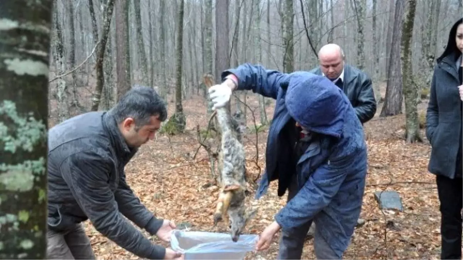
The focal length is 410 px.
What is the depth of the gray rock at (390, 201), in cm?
461.3
